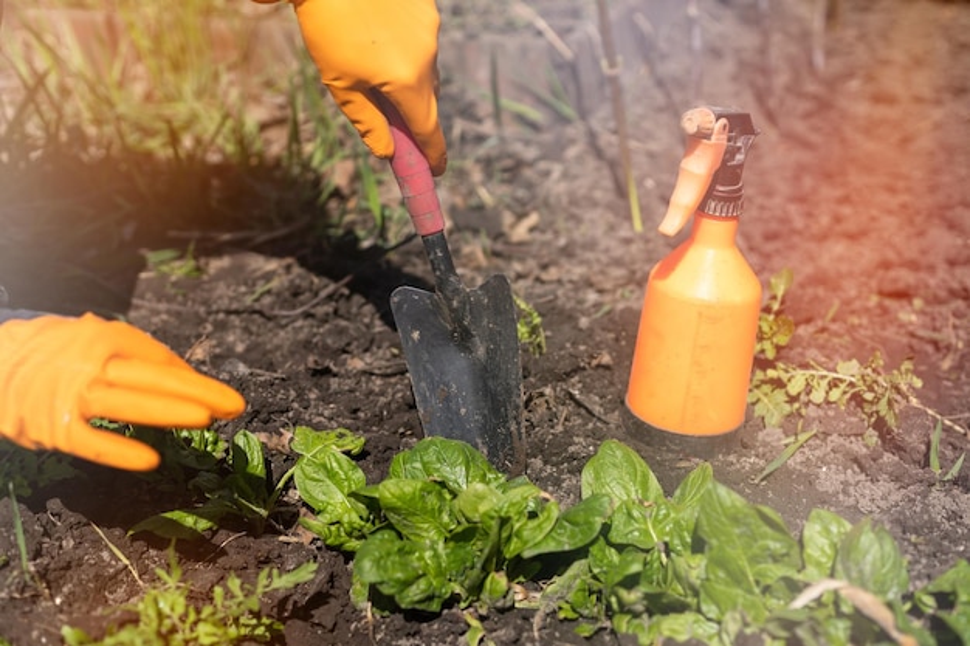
Between the spray bottle nozzle at (x=710, y=164) and the young seedling at (x=820, y=380), the distance is 22.9 centimetres.
Looking through the camera, the orange spray bottle is about 93.8 centimetres away.
From the lens, the young seedling at (x=820, y=380) is about 103.9 centimetres away.
In camera coordinates, the point at (x=818, y=498) has a depth of 96.6 centimetres.
The green spinach plant at (x=222, y=490) lies at roughly 93.1 centimetres from the camera.
In the comparison between the point at (x=896, y=267) and the wooden trowel handle, the closer to the camera is the wooden trowel handle.
